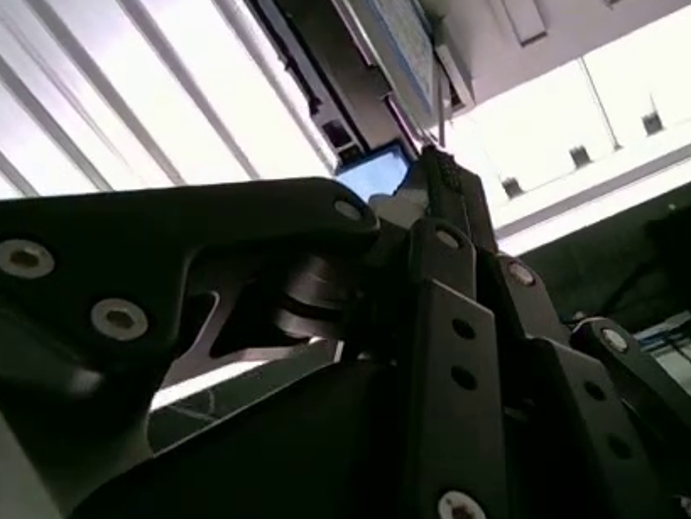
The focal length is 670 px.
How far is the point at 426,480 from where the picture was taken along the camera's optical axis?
0.066m

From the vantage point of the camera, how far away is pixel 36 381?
73 mm

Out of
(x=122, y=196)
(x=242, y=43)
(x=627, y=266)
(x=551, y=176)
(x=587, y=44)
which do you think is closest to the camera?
(x=122, y=196)

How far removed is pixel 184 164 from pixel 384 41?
0.661ft

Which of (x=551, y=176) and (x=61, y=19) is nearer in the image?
(x=61, y=19)

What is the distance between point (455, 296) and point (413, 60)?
0.144 m

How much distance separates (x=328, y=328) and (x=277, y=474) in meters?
0.045

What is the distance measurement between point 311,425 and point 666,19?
11.95 inches

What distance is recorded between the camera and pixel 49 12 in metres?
0.327

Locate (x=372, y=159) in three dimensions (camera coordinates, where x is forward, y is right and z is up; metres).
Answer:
(0.185, 0.008, 0.028)

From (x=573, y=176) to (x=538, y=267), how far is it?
1.037m

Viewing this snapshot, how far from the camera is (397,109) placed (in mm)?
181

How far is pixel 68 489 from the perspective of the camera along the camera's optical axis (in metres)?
0.069

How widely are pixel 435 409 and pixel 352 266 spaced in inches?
1.62

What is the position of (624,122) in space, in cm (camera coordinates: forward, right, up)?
(33.4, 14.4, 7.1)

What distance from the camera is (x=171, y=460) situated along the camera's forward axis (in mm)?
67

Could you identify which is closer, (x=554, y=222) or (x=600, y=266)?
(x=554, y=222)

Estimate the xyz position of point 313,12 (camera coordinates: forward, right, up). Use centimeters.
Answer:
(16.7, -0.8, 6.2)

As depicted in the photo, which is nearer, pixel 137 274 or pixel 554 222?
pixel 137 274

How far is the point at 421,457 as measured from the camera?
0.224 ft

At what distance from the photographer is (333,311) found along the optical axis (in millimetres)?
113

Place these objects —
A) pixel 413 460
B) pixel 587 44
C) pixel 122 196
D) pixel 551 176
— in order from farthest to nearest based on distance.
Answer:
pixel 551 176 > pixel 587 44 > pixel 122 196 > pixel 413 460

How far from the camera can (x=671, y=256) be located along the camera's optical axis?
1.222 metres
